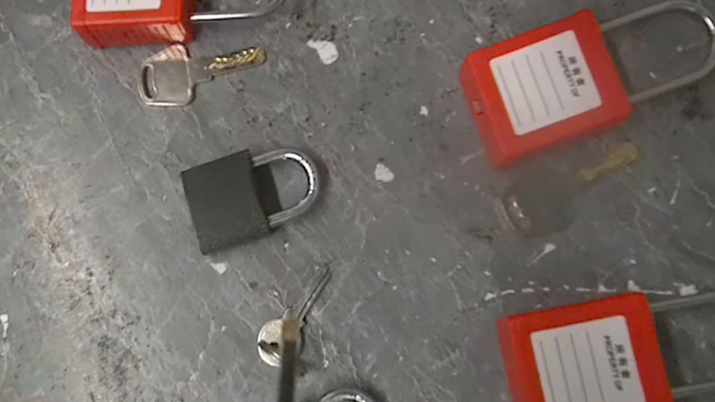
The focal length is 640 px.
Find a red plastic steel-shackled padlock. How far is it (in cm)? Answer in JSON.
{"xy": [545, 87], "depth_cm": 22.1}
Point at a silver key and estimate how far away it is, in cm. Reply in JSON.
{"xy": [324, 272], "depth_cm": 24.2}
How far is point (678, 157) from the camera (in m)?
0.231
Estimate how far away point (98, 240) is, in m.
0.258
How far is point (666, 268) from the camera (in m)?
0.226
